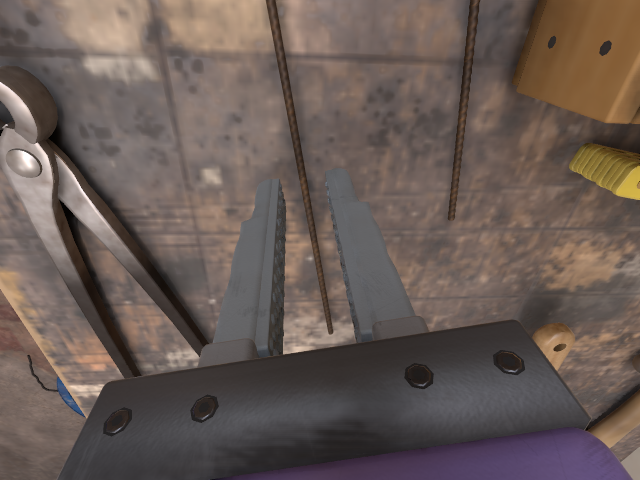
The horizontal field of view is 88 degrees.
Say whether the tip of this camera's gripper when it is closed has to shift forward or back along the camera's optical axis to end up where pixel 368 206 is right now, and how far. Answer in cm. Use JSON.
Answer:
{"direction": "back", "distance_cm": 4.0}

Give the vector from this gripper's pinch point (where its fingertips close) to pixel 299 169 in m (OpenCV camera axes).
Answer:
(-0.003, -0.012, 0.012)

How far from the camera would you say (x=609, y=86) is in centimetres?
10.5

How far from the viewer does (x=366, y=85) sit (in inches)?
6.31

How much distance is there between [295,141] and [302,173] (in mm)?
18

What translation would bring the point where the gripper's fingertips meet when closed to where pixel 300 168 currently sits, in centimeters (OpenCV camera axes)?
(-0.3, -1.3, 1.1)

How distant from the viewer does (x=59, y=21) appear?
0.138 metres

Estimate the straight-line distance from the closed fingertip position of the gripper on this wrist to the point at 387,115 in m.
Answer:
0.057

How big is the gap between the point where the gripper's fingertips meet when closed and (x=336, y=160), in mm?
28

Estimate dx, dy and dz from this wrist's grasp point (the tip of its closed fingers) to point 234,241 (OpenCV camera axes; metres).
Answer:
(-0.045, 0.026, 0.039)

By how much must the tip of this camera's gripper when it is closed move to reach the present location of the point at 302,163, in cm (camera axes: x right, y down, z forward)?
(-0.2, -1.5, 1.0)

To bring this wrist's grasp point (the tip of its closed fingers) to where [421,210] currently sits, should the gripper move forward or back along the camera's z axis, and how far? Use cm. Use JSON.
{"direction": "forward", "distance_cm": 3.6}

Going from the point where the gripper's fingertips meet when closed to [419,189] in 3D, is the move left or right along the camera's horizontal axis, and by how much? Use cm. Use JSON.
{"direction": "right", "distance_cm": 6.5}

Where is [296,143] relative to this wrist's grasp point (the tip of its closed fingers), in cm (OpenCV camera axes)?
(-0.4, -2.4, 0.3)

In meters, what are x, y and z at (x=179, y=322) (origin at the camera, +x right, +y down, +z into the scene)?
(-0.095, 0.056, 0.226)

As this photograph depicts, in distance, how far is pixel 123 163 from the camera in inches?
6.82

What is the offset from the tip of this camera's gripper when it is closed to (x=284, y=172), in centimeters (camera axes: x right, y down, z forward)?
(-1.2, -1.2, 1.6)

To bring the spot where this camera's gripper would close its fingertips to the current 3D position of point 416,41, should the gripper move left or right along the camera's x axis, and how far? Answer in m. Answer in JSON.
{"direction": "right", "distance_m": 0.051}
